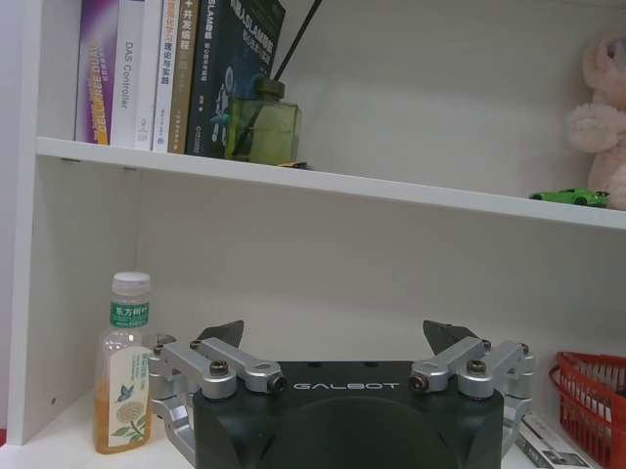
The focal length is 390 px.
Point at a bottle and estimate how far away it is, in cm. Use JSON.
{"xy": [264, 124], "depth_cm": 50.2}
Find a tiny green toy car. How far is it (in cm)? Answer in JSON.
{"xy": [579, 195], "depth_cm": 44.3}
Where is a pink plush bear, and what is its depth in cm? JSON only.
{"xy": [597, 124], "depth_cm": 51.1}
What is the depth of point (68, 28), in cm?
42.4
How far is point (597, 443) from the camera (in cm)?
54.2
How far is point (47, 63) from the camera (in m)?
0.400
